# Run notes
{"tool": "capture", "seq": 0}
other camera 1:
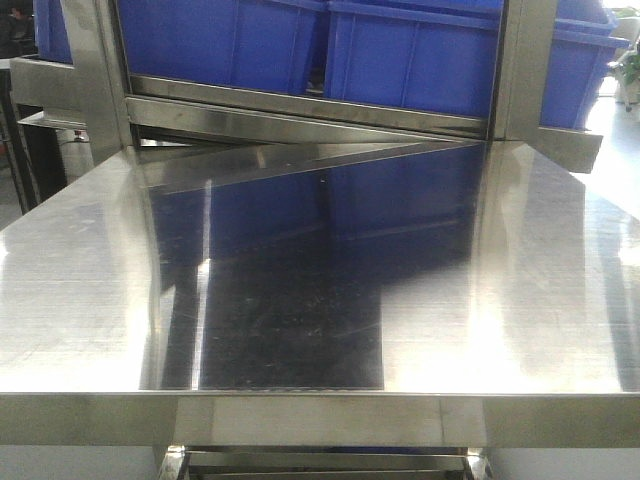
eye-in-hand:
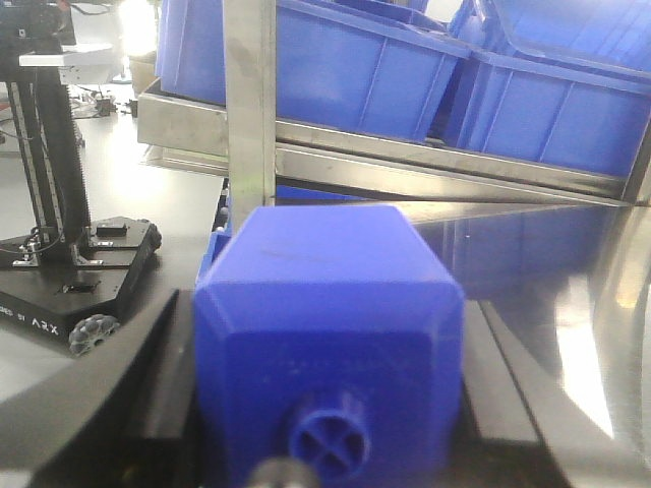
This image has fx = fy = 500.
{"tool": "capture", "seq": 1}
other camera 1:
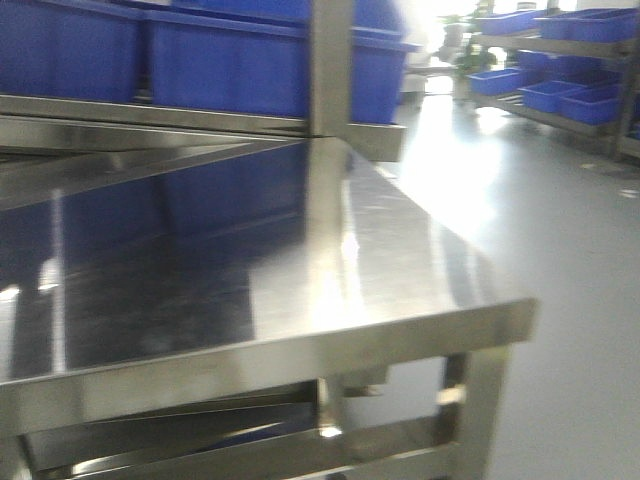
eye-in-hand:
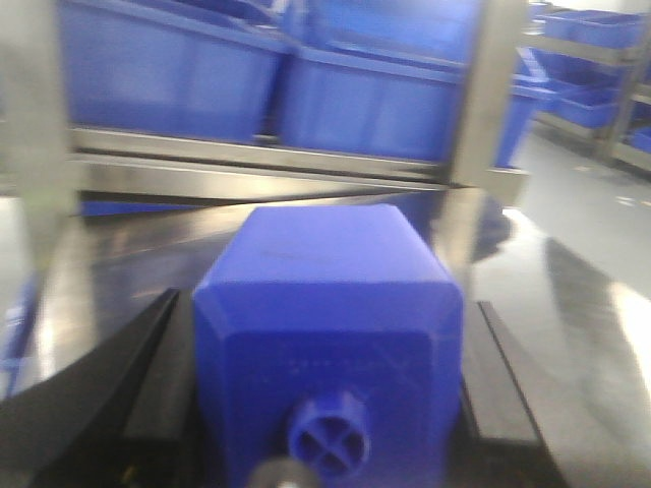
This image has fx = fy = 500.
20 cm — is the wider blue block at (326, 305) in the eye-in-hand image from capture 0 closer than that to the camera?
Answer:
Yes.
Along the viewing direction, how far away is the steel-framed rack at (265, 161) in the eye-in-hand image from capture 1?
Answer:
74.2 cm.
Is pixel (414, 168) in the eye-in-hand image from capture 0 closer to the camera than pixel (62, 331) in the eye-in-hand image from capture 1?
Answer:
No.
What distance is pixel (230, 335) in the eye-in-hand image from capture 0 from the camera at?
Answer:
7.3 cm.
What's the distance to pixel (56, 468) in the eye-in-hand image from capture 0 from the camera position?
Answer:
5.7 cm.
